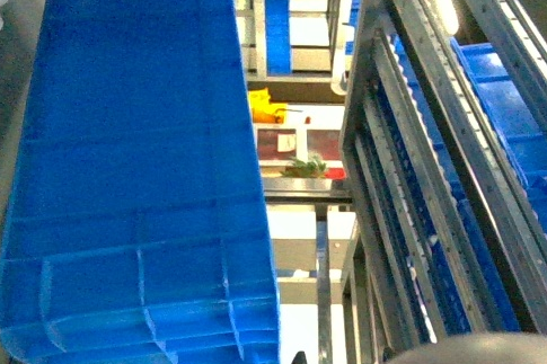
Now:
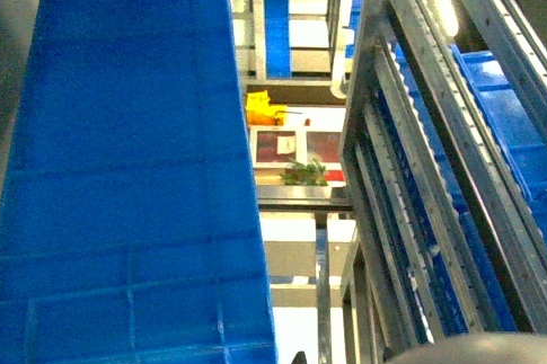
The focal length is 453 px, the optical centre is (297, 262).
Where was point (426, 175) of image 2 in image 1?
[425, 163]
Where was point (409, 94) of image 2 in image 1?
[408, 85]
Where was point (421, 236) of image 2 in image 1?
[419, 224]
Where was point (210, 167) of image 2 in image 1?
[214, 137]
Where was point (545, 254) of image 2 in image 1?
[540, 235]
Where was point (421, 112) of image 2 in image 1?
[420, 102]
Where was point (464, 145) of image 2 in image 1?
[461, 132]
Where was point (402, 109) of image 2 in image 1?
[401, 100]
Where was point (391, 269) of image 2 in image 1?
[391, 259]
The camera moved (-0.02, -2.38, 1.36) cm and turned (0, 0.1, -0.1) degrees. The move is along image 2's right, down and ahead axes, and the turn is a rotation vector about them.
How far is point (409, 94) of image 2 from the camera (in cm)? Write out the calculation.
Match in image 1: (408, 85)
Lens distortion: small
With the camera's turn undone = (408, 85) rotated by (0, -0.1, 0.1) degrees = (407, 85)
Parallax in y = 85 - 94 = -9 px, too small to triangulate
Depth by eye ~ 90.6 cm
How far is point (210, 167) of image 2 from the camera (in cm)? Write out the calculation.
Match in image 1: (214, 137)
Lens distortion: small
With the camera's turn undone = (214, 137) rotated by (0, -0.1, 0.1) degrees = (213, 137)
Parallax in y = 137 - 167 = -30 px
Pixels from centre = 137 - 262 = -125 px
Depth = (focal length * move down - pixels from centre * move ahead) / parallax = (453 * (-2.38) - (-125) * 1.36) / (-30) = (-1078.14 - (-170)) / (-30) = -908.14 / (-30) = 30.3 cm
